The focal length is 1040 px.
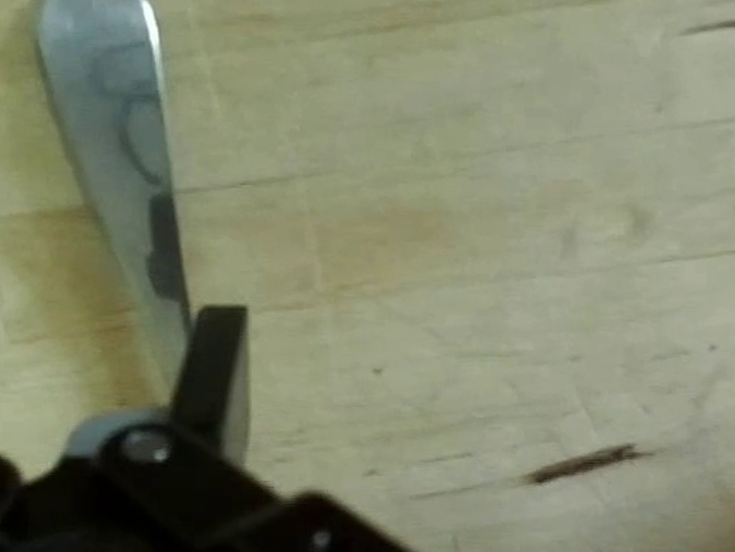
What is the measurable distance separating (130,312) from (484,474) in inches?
2.82

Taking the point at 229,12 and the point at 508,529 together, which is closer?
the point at 229,12

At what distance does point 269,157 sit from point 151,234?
24 mm

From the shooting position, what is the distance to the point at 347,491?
0.644 ft

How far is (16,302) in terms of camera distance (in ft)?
0.61

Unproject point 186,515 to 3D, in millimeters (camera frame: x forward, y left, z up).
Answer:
(102, 18, -23)

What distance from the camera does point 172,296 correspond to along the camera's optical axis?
0.601 ft

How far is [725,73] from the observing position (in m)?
0.18

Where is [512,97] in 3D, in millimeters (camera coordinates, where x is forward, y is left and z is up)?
(180, -25, 31)

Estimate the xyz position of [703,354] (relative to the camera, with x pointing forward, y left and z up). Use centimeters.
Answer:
(19.1, -6.0, -1.4)

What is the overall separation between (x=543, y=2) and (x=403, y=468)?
8.7 centimetres

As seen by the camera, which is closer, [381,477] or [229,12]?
[229,12]

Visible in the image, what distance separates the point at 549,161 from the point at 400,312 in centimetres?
3.7

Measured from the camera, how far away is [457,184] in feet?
0.60

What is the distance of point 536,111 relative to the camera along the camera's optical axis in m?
0.18

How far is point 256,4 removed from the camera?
0.574ft

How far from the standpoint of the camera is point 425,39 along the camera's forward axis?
0.18 metres

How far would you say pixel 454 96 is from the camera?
179mm

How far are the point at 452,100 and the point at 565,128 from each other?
20 mm

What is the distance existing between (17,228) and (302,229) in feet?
0.17
